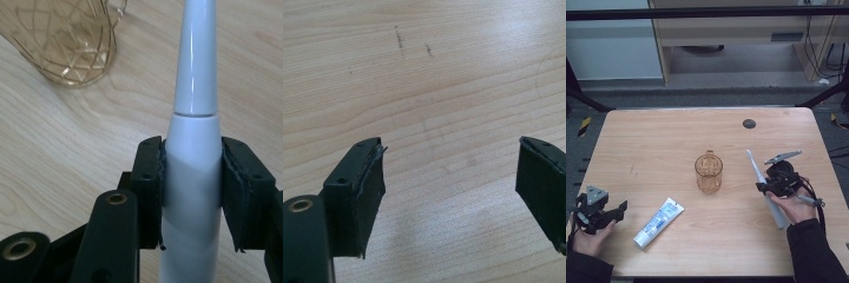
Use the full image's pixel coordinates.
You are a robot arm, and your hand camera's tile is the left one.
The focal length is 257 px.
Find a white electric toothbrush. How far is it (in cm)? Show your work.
Position in the image: (194, 83)
Edges: (166, 140), (220, 143)
Size in pixels = √((220 - 166)² + (143 - 140)²) = 54 px
Physical size ≈ 1.9 cm
Distance from the camera = focal length · physical size / size in pixels = 257 · 1.9 / 54 = 9.0 cm
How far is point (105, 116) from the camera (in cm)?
20.1
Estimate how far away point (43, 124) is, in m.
0.202
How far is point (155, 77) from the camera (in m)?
0.209
